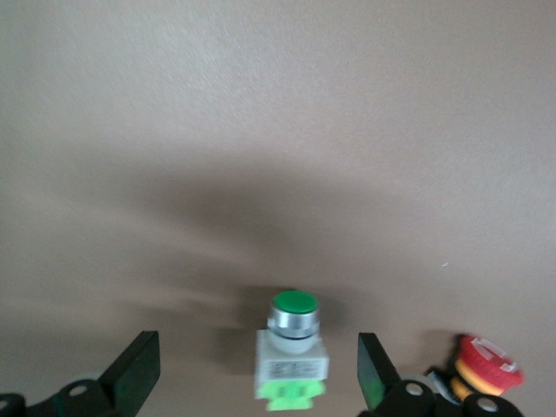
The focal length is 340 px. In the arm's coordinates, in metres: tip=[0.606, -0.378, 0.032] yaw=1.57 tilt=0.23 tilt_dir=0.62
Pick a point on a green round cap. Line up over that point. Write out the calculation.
Green round cap: at (295, 301)
Where the gripper would land: (254, 298)
Error right in the image ~ 0.023 m
Error up in the image ~ 0.001 m
Image right, in the arm's axes = (cos(yaw), sin(yaw)) = (cos(1.57), sin(1.57)) = (0.001, 1.000)
Image up, in the arm's axes = (-sin(yaw), cos(yaw)) = (-1.000, 0.001)
Move = error right * image right + error up * image up = 0.023 * (0.001, 1.000) + 0.001 * (-1.000, 0.001) = (-0.001, 0.023) m
Target = tip + move = (0.606, -0.378) + (-0.001, 0.023) = (0.605, -0.355) m
Length of the move = sqrt((-0.001)**2 + 0.023**2) = 0.023 m
Lined up before the move (within 0.02 m)? 0.023 >= 0.02, so no
